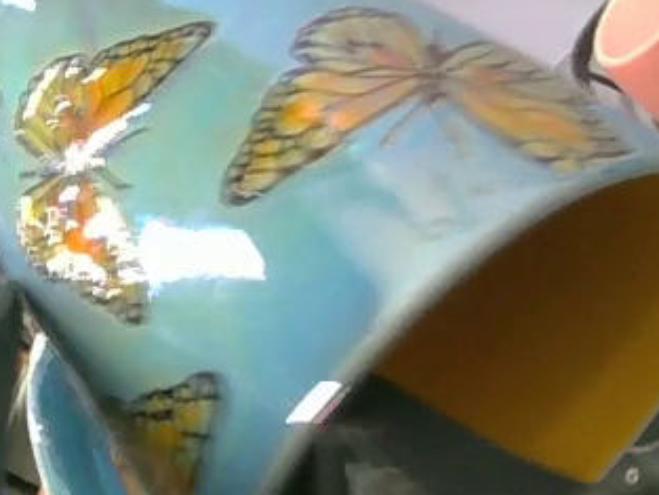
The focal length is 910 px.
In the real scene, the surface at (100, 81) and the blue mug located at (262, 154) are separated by 3.2 cm, point to point.
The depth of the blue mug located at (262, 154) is 10.1 cm.
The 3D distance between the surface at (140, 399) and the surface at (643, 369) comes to 7.6 cm.
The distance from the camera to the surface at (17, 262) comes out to 12.8 cm.
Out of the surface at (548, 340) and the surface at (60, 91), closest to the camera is the surface at (60, 91).
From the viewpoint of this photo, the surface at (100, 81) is 12.0 cm away.
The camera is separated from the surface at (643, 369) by 14.4 cm.
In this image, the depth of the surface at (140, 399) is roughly 10.6 cm.
